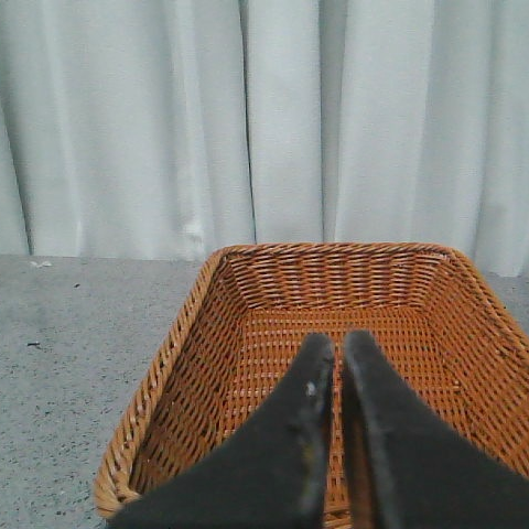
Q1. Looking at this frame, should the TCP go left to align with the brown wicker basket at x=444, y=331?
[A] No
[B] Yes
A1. [A] No

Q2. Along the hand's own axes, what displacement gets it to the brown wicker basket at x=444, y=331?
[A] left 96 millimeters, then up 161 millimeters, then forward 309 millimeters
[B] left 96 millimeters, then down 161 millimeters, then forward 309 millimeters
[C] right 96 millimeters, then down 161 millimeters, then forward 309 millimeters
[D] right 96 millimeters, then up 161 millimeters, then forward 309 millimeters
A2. [C] right 96 millimeters, then down 161 millimeters, then forward 309 millimeters

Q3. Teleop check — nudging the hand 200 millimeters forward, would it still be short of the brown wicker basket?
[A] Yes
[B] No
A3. [A] Yes

